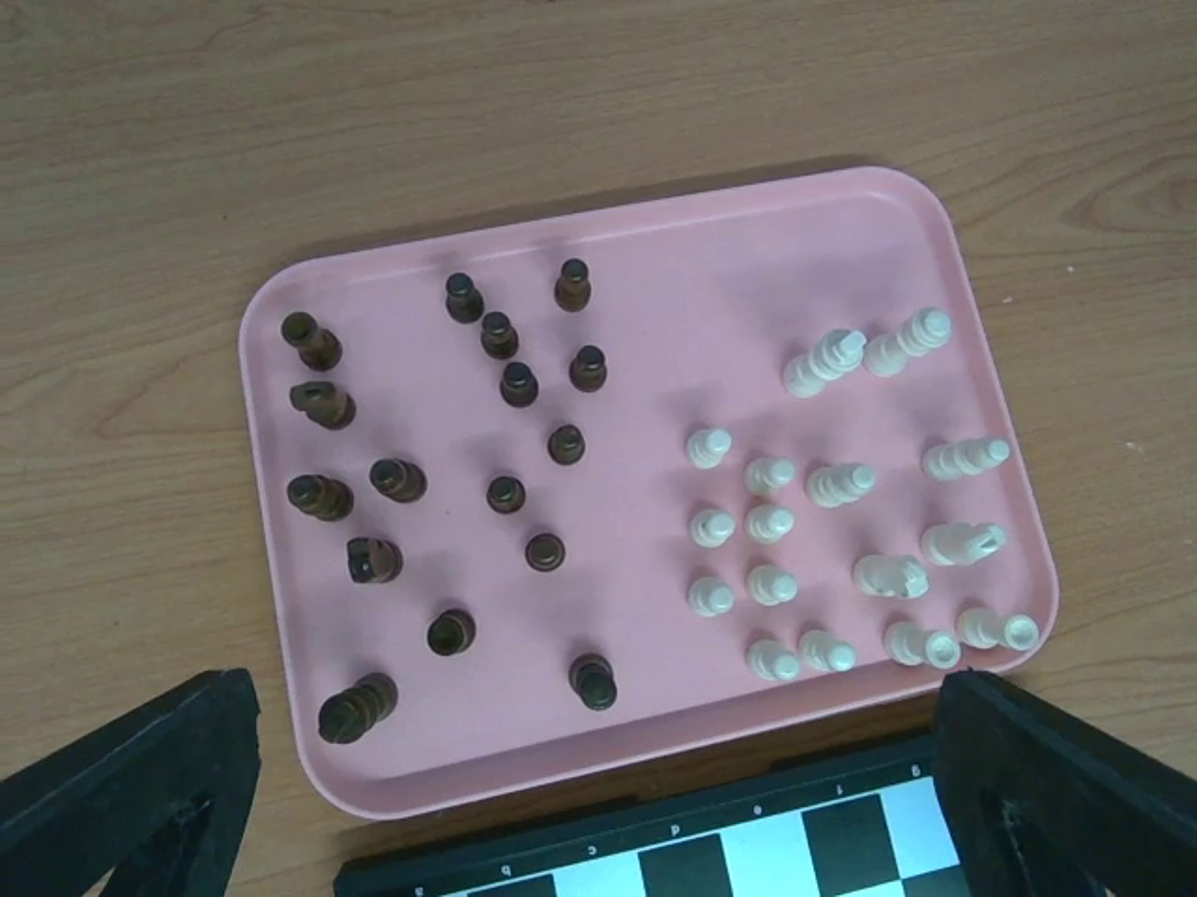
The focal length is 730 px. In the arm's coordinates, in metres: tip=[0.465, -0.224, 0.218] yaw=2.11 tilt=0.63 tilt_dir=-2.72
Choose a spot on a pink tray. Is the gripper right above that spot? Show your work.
Pink tray: pixel (750, 234)
Spot straight below the gripper: (557, 634)
Gap right in the picture ~ 0.085 m
Gap up in the picture ~ 0.173 m
Picture right, in the arm's axes = (cos(yaw), sin(yaw)) = (cos(2.11), sin(2.11)) = (-0.513, 0.858)
Picture up, in the arm's axes = (-sin(yaw), cos(yaw)) = (-0.858, -0.513)
Move = gap right * picture right + gap up * picture up = 0.085 * (-0.513, 0.858) + 0.173 * (-0.858, -0.513) = (-0.192, -0.016) m
New position = tip + move = (0.465, -0.224) + (-0.192, -0.016) = (0.273, -0.240) m
Distance to move = sqrt((-0.192)**2 + (-0.016)**2) = 0.193 m
Lined up (within 0.02 m)? 0.193 >= 0.02, so no
